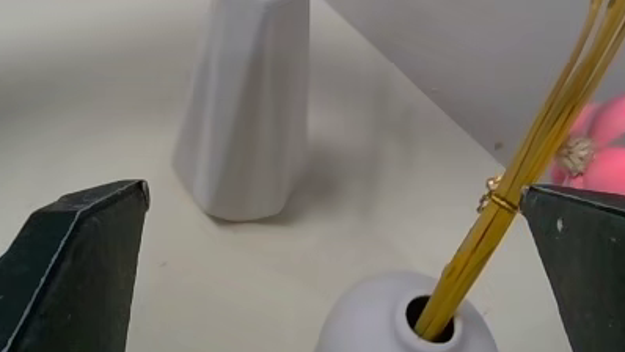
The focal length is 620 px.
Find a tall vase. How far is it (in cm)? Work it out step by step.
Pixel: (242, 139)
Edge pixels: (195, 75), (306, 102)
Apparent span = √((306 − 195)² + (102 − 75)²) = 114 px
Physical span ≈ 5.9 cm
Distance = focal length × physical span / apparent span = 620 × 5.9 / 114 = 32.1 cm
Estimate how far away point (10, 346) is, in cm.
5.8
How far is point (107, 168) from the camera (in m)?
0.373
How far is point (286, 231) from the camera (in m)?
0.362
